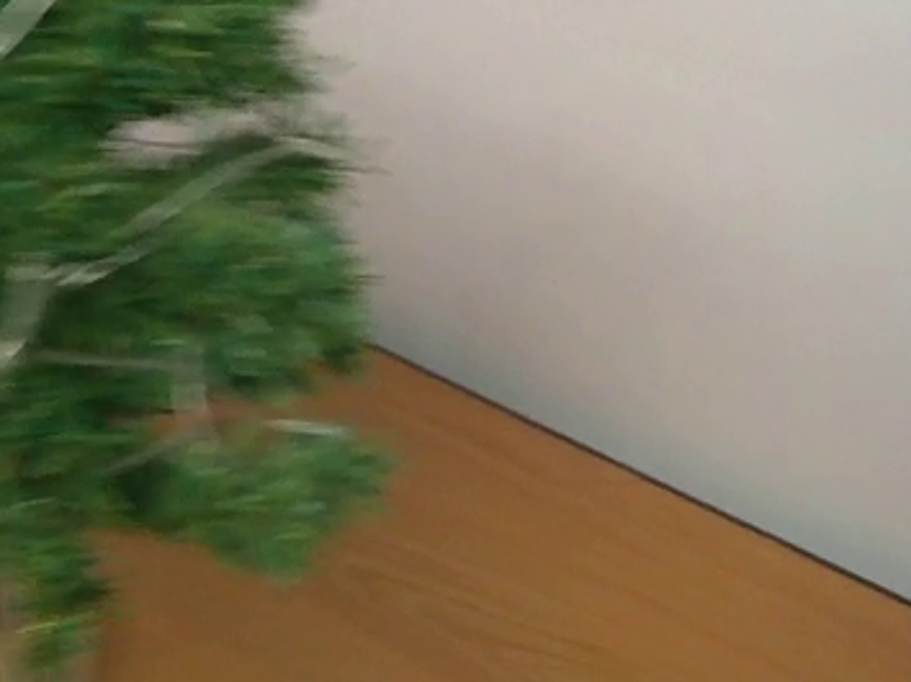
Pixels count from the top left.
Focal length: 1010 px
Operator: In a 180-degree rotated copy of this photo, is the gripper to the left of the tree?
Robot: yes
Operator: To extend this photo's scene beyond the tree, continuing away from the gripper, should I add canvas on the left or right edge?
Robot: left
